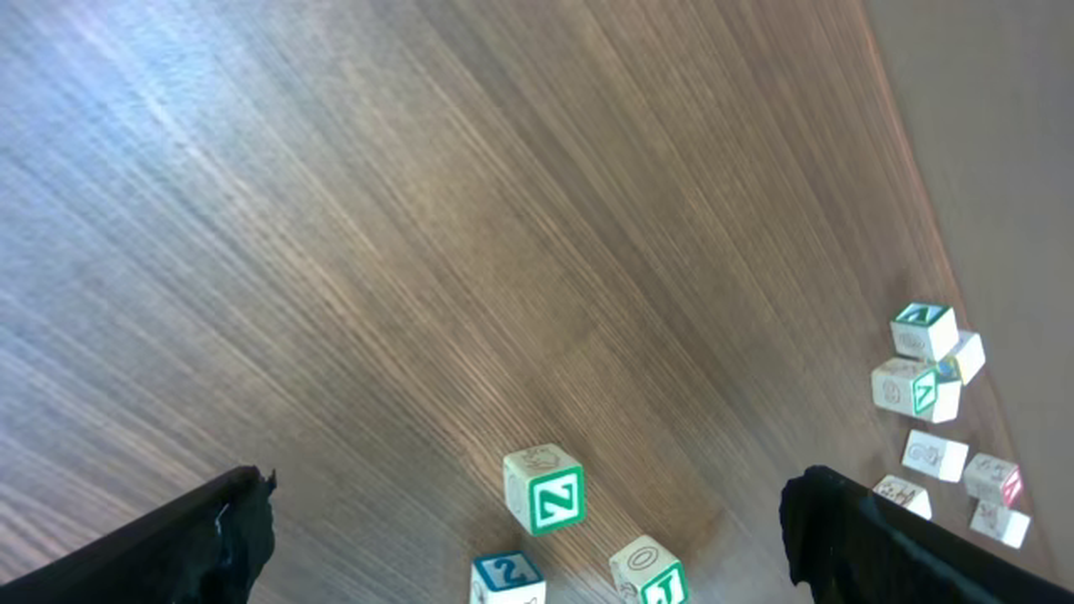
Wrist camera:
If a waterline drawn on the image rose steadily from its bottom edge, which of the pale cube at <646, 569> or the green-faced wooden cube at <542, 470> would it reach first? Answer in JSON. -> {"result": "the pale cube"}
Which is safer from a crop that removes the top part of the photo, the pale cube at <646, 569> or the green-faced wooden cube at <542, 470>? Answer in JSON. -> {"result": "the pale cube"}
